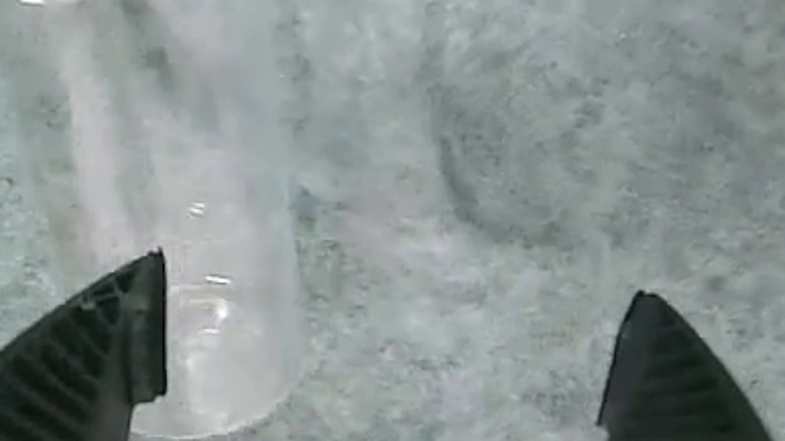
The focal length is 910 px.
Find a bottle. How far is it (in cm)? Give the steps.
Pixel: (133, 29)
Edges: (21, 102), (269, 31)
Apparent size = √((269 − 21)² + (102 − 31)²) = 258 px
True size ≈ 4.8 cm
Depth = focal length × true size / apparent size = 910 × 4.8 / 258 = 16.9 cm
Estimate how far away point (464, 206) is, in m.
0.178
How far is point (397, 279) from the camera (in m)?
0.187
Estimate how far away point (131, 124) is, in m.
0.171
